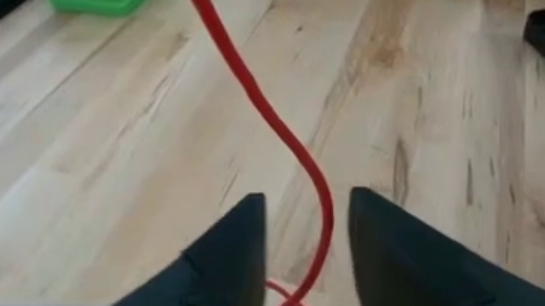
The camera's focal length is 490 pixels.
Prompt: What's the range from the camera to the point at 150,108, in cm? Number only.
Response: 37.1

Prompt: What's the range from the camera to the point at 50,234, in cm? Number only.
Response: 29.5

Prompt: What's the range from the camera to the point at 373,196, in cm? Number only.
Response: 10.3

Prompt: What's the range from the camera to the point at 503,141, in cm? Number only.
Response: 31.7

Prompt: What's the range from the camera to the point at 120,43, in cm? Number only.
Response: 43.9

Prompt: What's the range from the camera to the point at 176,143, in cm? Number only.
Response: 34.1

